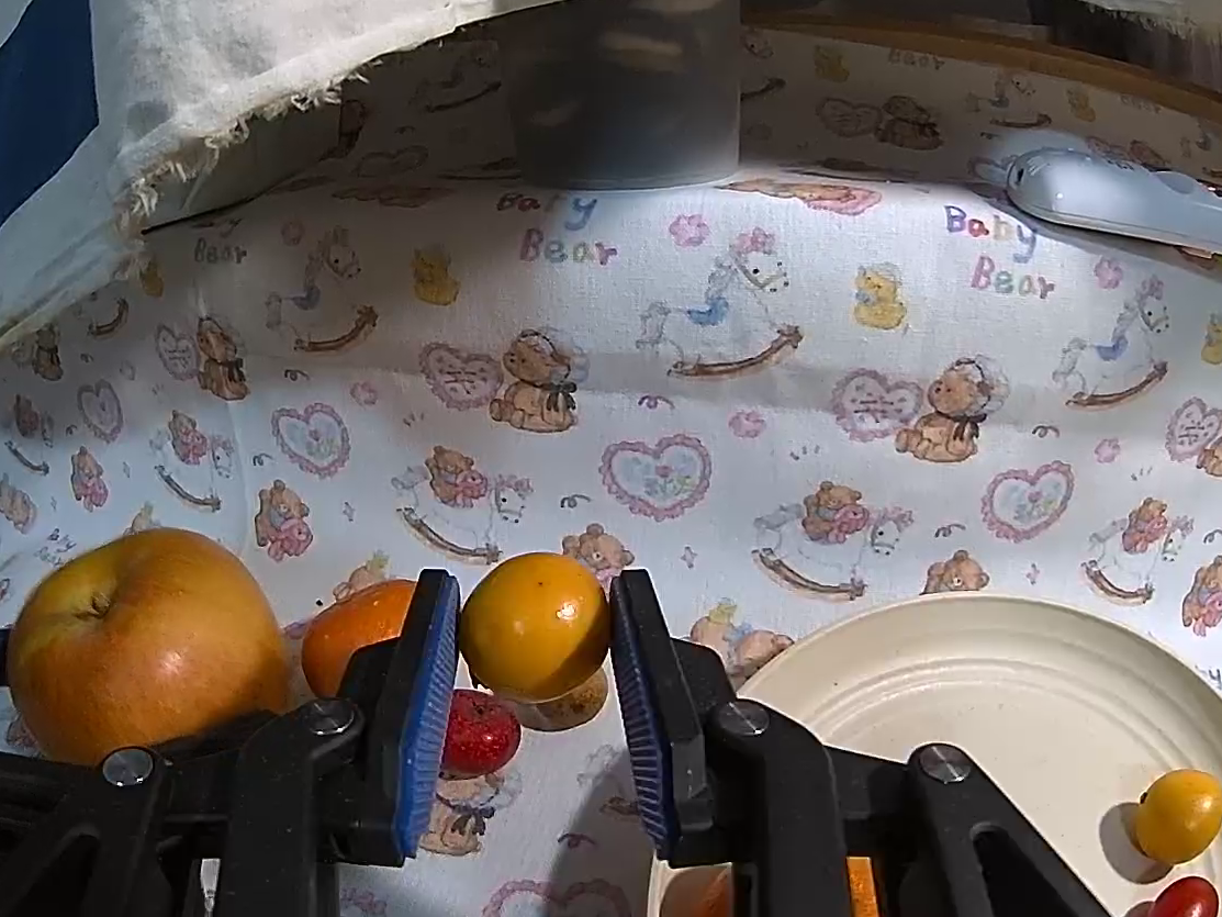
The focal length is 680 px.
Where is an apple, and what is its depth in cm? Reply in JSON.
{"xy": [145, 648], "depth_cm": 13.3}
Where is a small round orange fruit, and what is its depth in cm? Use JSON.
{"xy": [536, 626], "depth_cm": 10.9}
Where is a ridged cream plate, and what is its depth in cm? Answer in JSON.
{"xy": [1029, 686], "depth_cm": 15.9}
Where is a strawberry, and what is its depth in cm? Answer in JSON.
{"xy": [477, 729], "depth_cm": 17.0}
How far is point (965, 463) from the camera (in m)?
0.183
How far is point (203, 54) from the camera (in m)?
0.088
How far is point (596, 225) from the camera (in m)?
0.185
